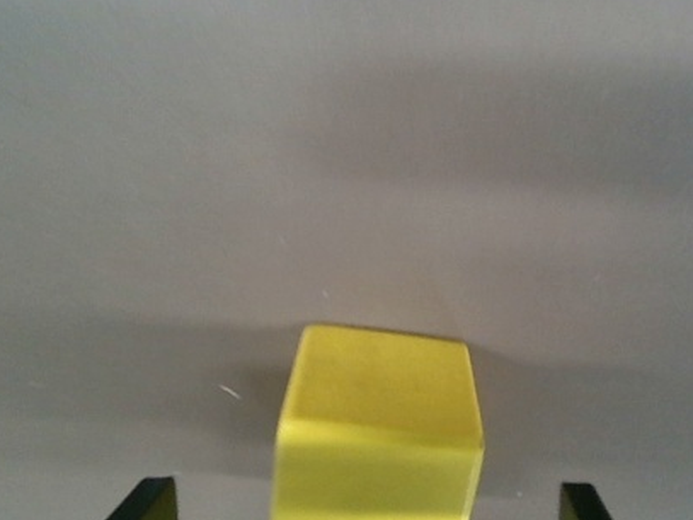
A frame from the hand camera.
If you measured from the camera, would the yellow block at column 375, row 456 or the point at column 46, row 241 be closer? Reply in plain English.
In the depth comparison of the yellow block at column 375, row 456 and the point at column 46, row 241, the closer one is the yellow block at column 375, row 456.

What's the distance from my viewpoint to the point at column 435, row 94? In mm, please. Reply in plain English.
From where the picture was taken, the point at column 435, row 94 is about 172 millimeters away.

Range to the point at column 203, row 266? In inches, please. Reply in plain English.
From the viewpoint of this photo, the point at column 203, row 266 is 7.8 inches away.

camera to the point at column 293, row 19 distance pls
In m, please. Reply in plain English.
In camera coordinates, the point at column 293, row 19 has a depth of 0.169 meters.

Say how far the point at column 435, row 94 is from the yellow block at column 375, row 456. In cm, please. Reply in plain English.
A straight line from the point at column 435, row 94 to the yellow block at column 375, row 456 would be 9.3 centimeters long.

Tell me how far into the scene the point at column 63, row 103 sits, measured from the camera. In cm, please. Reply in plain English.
From the viewpoint of this photo, the point at column 63, row 103 is 18.3 centimeters away.

